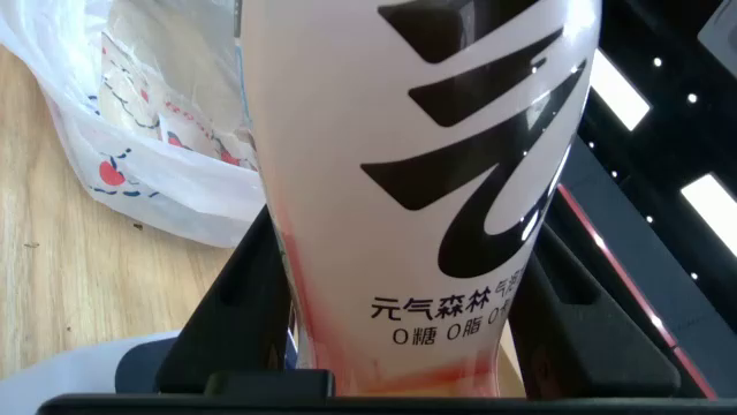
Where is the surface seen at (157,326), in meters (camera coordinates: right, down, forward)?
(-0.117, 0.066, 0.210)

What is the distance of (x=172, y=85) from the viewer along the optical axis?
0.366 m

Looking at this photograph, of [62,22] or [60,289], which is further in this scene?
[62,22]

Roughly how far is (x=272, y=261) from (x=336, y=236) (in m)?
0.031

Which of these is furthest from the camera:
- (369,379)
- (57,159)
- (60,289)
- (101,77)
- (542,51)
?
(101,77)

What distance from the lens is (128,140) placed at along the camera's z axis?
0.205m

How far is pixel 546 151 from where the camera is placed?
62 mm

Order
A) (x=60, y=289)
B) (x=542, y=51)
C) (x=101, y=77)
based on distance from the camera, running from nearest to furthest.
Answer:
(x=542, y=51)
(x=60, y=289)
(x=101, y=77)

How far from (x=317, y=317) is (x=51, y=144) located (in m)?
0.218

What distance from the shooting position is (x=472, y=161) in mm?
58

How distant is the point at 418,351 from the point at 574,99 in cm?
5.6

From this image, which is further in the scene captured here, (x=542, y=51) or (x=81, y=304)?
(x=81, y=304)

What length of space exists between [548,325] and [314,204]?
5.5cm

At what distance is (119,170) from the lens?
209 millimetres

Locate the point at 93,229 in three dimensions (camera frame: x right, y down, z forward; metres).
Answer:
(-0.149, 0.011, 0.206)

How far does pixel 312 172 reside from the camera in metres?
0.060

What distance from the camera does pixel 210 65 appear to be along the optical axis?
449 millimetres

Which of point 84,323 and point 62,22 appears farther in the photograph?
point 62,22

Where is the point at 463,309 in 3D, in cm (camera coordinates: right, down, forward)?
(2.0, 2.0, 7.5)

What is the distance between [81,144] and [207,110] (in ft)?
0.732

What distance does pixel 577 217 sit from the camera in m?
2.078

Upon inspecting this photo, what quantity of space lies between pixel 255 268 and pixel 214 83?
42.5cm

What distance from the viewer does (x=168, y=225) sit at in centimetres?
23.9
